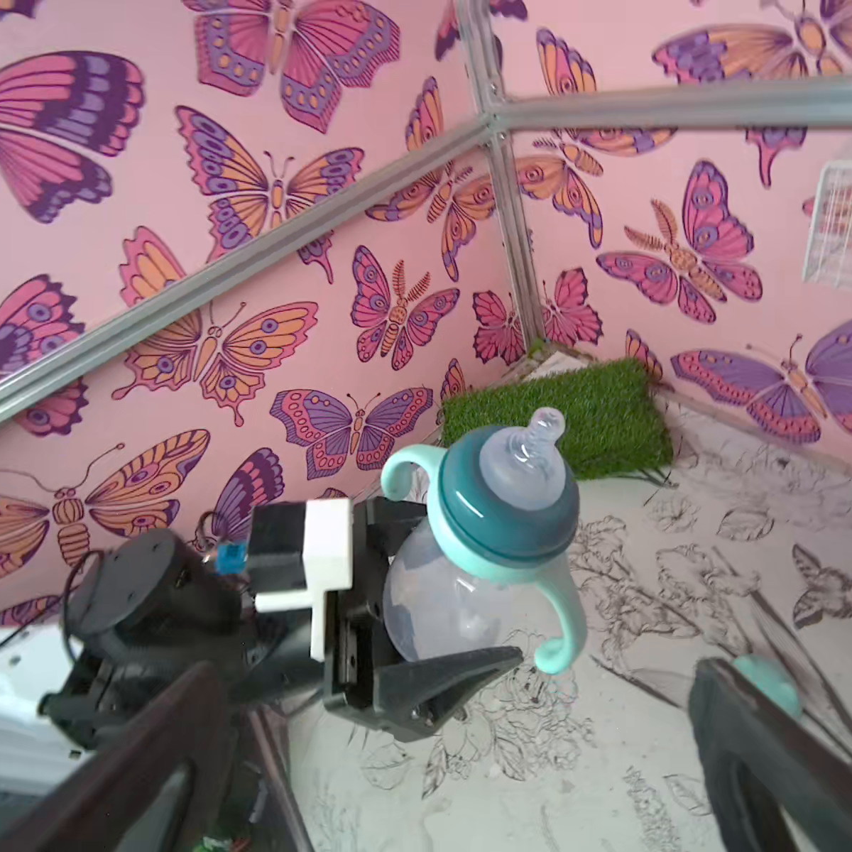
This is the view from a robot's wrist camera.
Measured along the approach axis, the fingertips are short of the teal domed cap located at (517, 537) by 8.9 cm.
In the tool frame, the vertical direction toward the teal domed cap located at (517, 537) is down.
